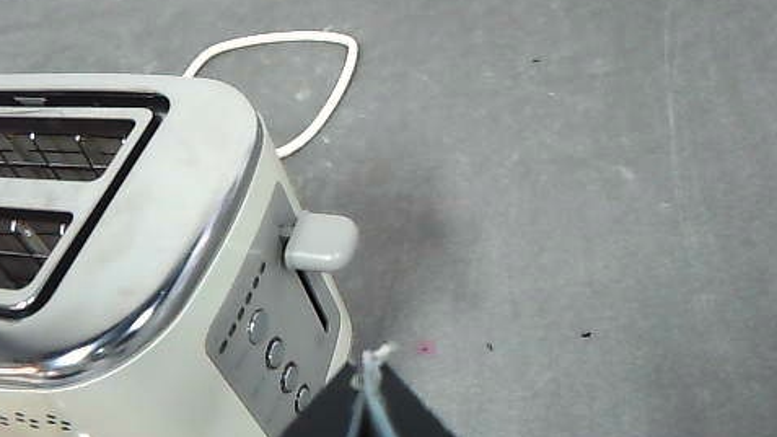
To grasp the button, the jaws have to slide left.
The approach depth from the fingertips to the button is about 14.7 cm.
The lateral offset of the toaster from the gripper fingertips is 10.6 cm to the left.
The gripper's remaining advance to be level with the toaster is 10.1 cm.
